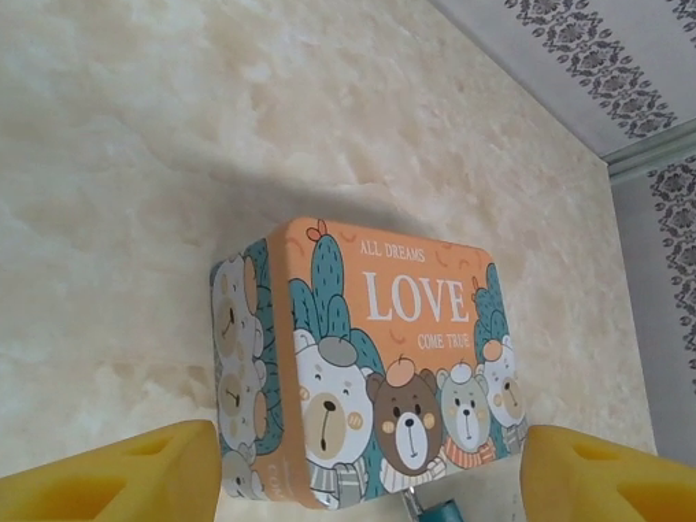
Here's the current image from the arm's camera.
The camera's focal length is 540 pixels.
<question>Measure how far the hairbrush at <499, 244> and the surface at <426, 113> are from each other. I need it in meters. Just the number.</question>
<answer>no hairbrush in this image</answer>
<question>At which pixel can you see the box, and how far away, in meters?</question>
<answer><376, 361>, 0.259 m</answer>
